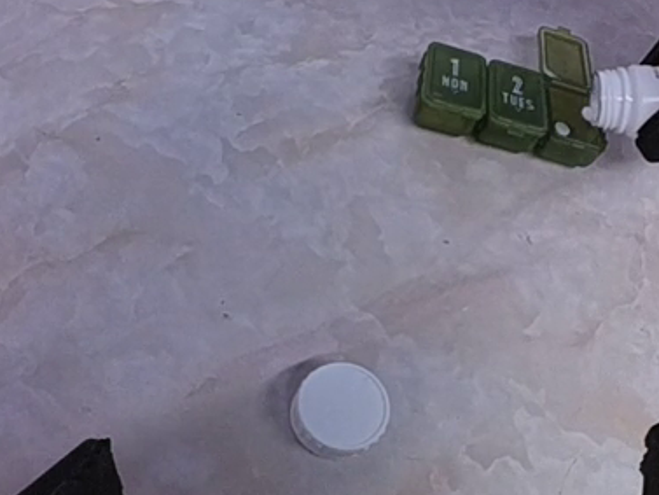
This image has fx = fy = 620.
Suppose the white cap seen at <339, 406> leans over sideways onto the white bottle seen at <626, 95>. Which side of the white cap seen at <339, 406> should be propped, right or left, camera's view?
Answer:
Right.
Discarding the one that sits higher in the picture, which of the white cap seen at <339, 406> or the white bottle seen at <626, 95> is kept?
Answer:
The white cap.
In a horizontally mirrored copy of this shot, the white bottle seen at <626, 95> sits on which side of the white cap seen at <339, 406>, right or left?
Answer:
Left.
